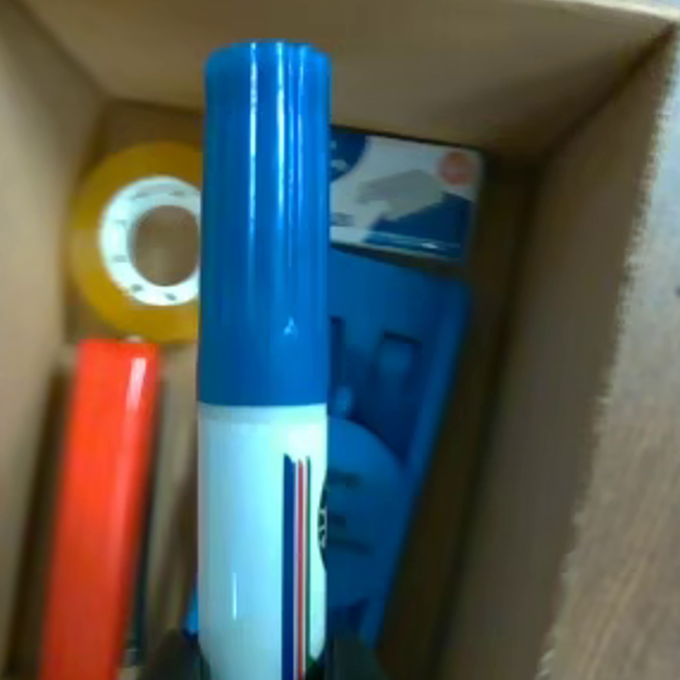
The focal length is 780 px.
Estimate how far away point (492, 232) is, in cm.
22.4
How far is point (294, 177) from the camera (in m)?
0.080
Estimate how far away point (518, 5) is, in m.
0.131
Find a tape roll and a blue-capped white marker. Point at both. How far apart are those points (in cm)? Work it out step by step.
Tape roll: at (144, 180), depth ≈ 22.1 cm
Blue-capped white marker: at (261, 371), depth ≈ 8.0 cm
Difference in the image plane ≈ 6.8 cm
Depth difference = 22.1 - 8.0 = 14.1 cm
Distance = √(difference in the image plane² + depth difference²) = √(6.8² + 14.1²) = 15.7 cm
